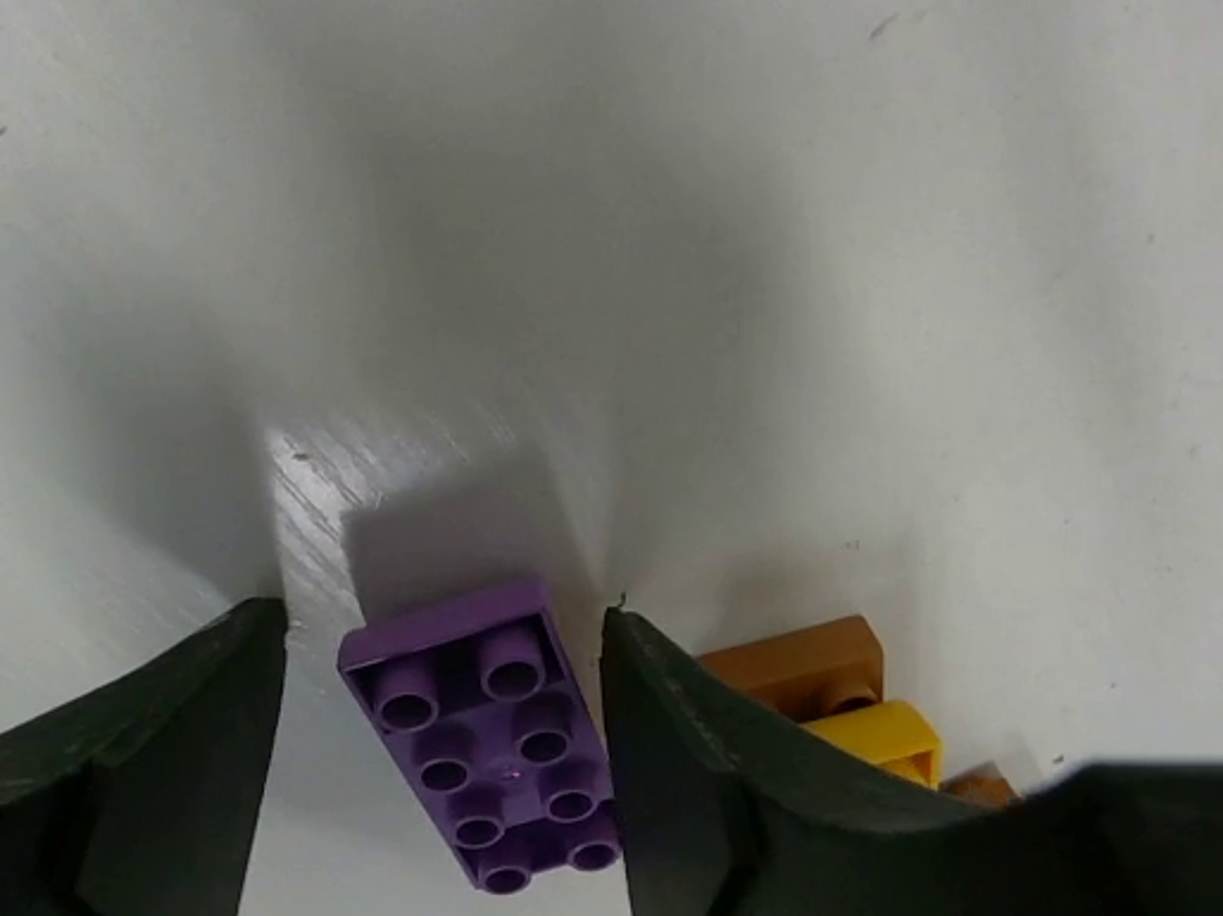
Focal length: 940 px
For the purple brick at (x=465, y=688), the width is three centimetres.
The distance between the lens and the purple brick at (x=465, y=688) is fourteen centimetres.
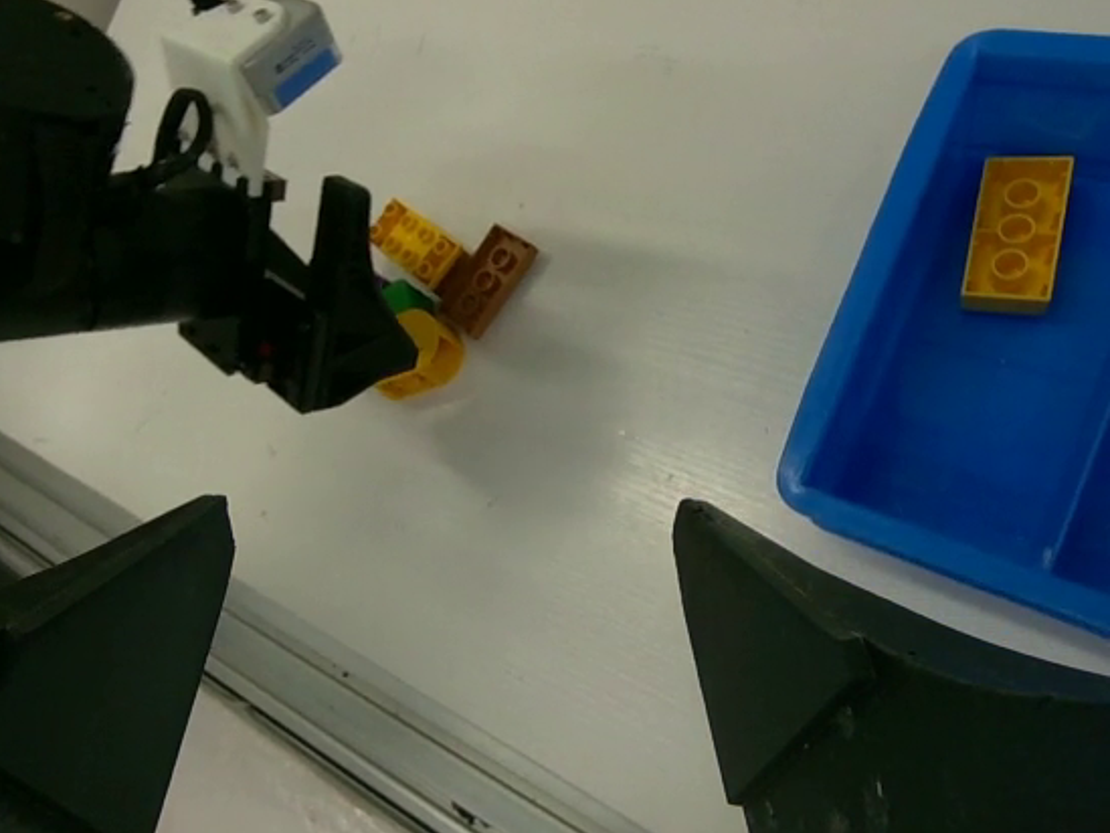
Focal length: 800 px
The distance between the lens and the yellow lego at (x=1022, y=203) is thirty-four centimetres.
